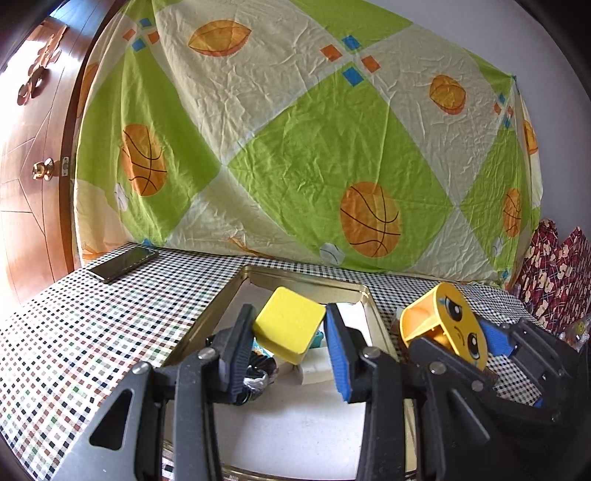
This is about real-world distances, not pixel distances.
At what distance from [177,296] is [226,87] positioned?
15.58 inches

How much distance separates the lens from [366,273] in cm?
51.8

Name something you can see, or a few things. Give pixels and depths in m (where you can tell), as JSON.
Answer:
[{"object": "shallow gold-rimmed tin tray", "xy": [369, 300], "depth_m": 0.297}, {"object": "white block", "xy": [314, 365], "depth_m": 0.197}, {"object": "wooden door", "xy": [24, 191]}, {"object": "basketball-print sheet", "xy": [296, 148], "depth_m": 0.399}, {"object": "checked cloth", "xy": [92, 326]}, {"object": "dark phone", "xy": [124, 263], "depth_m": 0.352}]

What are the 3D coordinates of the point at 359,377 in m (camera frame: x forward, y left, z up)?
(0.069, -0.025, -0.044)

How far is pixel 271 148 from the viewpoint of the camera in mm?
396

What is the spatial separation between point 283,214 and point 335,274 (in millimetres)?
167

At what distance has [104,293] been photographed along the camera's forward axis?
26.4cm

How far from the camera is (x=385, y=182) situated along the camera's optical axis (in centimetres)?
42.4

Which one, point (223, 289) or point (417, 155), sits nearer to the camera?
point (223, 289)

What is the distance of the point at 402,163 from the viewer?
41.1 cm

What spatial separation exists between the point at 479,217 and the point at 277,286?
57.2 centimetres

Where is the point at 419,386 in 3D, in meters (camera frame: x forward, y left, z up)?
(0.060, -0.046, -0.047)

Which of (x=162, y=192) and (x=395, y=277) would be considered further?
(x=395, y=277)

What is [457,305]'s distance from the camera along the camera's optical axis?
101mm

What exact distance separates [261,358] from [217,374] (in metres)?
0.103

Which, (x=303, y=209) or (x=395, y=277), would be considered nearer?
(x=303, y=209)

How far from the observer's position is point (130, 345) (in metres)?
0.195

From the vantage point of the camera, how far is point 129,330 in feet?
0.702
